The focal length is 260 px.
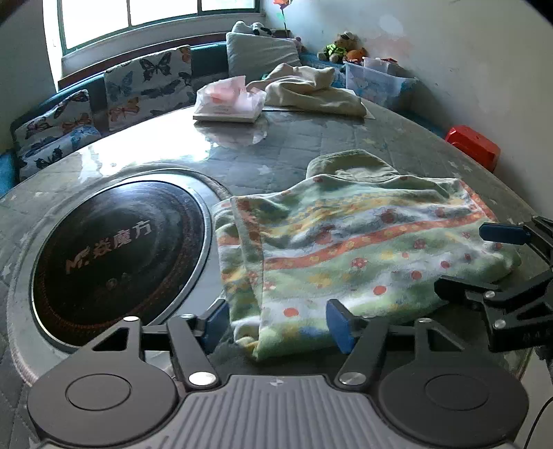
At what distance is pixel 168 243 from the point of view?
0.784 feet

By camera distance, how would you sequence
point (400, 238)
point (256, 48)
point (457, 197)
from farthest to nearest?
1. point (256, 48)
2. point (457, 197)
3. point (400, 238)

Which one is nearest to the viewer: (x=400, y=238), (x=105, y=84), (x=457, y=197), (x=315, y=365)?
(x=315, y=365)

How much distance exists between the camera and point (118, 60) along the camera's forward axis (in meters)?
1.334

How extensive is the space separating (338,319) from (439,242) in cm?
15.8

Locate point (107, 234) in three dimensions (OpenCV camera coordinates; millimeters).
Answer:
(-194, -9, 245)

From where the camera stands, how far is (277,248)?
0.698ft

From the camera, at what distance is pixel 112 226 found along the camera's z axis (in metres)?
0.255

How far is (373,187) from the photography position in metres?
0.260

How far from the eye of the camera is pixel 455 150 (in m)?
0.406

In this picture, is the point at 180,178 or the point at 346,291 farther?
the point at 180,178

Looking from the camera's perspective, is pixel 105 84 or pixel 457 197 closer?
pixel 457 197

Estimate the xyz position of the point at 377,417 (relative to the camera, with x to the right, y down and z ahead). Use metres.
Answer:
(0.022, 0.039, 0.044)

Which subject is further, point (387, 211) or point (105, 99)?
point (105, 99)

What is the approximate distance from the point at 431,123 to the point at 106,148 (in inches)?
66.76

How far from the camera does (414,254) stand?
197 mm

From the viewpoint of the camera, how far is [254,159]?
33.4cm

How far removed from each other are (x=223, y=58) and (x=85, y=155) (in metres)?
1.675

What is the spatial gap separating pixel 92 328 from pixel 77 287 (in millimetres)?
56

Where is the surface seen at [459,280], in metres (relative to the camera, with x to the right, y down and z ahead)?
(0.129, 0.027, 0.149)

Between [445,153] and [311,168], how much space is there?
0.303 m

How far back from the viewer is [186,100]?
4.772 feet

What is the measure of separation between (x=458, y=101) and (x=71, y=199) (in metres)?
1.797
